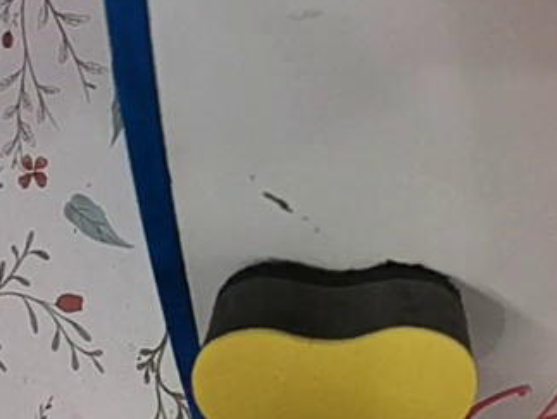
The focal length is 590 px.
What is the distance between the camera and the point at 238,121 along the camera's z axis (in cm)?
7.4

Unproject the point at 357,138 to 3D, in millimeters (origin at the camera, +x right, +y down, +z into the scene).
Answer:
(10, -9, 73)

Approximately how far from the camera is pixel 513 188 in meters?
0.07

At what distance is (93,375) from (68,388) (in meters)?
0.01

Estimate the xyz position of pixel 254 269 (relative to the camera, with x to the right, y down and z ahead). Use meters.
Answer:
(-0.004, 0.009, 0.089)

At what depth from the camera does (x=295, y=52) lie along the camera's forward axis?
67mm

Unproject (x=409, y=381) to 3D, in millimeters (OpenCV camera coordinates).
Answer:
(17, 23, 73)

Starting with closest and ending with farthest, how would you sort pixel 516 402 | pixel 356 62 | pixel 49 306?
pixel 356 62
pixel 516 402
pixel 49 306

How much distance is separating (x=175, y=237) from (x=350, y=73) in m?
0.04

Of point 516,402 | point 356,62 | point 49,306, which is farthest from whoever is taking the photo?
point 49,306

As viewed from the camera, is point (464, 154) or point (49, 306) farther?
point (49, 306)

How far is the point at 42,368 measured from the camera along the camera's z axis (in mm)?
212

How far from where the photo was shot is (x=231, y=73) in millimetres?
70

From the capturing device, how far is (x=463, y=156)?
0.237 ft

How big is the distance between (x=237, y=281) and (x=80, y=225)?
14.9 centimetres

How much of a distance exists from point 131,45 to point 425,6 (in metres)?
0.04

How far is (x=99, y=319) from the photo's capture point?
213 millimetres

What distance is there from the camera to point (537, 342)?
0.306 feet

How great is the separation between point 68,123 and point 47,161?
0.68 inches

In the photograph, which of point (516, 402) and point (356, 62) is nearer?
point (356, 62)

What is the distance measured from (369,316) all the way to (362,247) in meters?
0.01

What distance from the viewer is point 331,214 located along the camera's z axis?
8.2 centimetres
